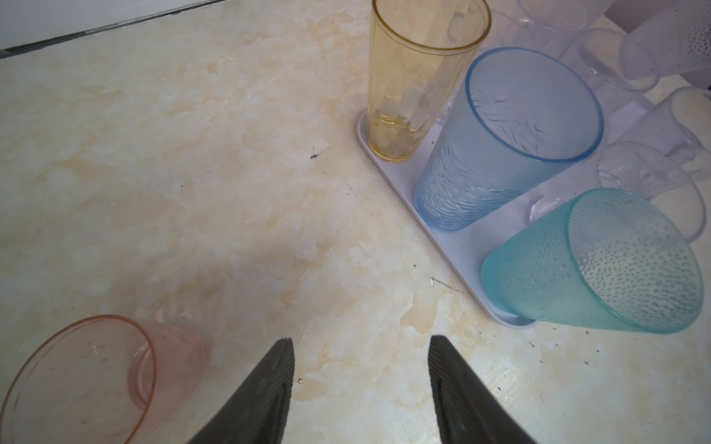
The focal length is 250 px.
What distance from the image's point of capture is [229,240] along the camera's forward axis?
0.244 m

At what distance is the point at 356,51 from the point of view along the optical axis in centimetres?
35.3

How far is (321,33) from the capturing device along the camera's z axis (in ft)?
1.182

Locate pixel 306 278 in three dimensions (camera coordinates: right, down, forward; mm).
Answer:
(-52, 60, 237)

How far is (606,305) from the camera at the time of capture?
130 mm

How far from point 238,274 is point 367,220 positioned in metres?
0.134

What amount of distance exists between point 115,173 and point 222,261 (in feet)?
0.497

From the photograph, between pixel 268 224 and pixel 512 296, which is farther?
pixel 268 224

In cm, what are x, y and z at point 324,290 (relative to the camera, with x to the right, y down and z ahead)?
(-3.3, 7.0, 23.4)

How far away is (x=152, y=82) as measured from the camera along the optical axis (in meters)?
0.306

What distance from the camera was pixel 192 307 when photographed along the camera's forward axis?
0.723ft

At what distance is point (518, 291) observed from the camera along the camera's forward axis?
19.0 cm

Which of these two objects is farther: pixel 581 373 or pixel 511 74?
pixel 581 373

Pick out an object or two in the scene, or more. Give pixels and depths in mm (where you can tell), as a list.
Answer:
- pink glass [88, 376]
- cream marble-patterned tabletop [193, 154]: 275 mm

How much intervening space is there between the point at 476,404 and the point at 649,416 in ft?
0.982

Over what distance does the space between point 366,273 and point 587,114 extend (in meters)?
0.196

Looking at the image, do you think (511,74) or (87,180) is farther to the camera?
(87,180)

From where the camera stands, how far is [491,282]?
0.226m
